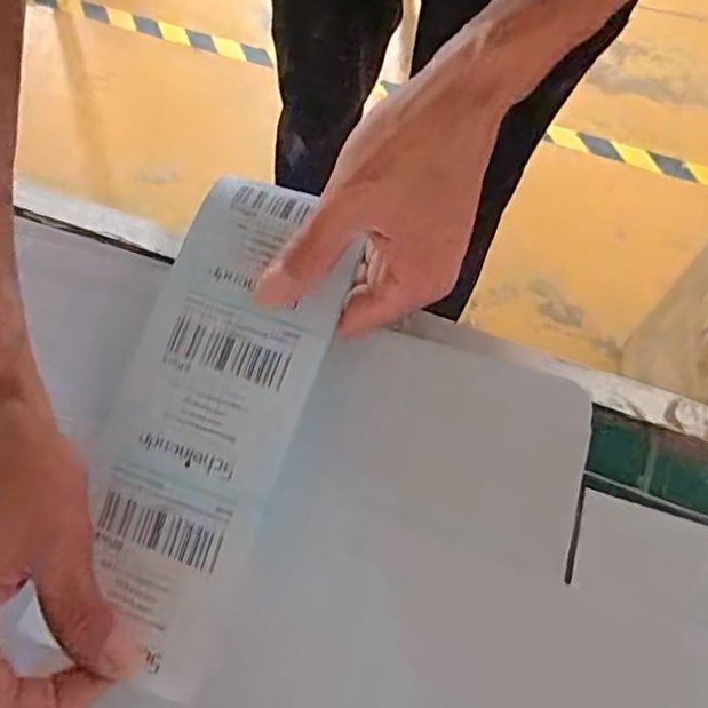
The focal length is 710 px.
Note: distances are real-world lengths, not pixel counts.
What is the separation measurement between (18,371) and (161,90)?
1194 millimetres

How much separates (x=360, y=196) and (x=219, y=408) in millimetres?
112

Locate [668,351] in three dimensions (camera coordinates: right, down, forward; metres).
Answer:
(0.413, -0.006, 0.985)

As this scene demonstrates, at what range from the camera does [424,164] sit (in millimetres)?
293

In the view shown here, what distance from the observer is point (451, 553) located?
1.174 feet

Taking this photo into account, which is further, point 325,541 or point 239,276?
point 325,541

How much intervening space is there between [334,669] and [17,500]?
0.620 ft

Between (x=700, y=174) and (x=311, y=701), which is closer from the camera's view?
(x=311, y=701)

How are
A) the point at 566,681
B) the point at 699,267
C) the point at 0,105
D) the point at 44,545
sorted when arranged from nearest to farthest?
the point at 44,545 < the point at 0,105 < the point at 566,681 < the point at 699,267

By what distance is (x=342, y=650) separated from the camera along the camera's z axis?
1.194 ft

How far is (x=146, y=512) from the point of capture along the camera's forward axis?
30.9cm

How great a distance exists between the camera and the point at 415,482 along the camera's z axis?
14.79 inches

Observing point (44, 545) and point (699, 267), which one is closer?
point (44, 545)

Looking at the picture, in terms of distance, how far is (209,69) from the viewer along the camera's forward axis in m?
1.339

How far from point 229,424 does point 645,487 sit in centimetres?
20.5

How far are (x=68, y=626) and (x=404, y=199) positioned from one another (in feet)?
0.700

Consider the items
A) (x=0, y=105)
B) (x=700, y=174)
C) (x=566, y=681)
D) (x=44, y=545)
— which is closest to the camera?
(x=44, y=545)

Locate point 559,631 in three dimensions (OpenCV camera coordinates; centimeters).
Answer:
(8.9, 12.2, 33.2)

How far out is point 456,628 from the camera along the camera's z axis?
13.70 inches

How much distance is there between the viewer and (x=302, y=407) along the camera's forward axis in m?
0.318

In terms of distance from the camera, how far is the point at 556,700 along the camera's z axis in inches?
12.87

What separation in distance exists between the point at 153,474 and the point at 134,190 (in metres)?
1.085

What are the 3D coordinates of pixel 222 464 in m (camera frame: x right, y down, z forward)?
(-0.058, 0.047, 0.310)
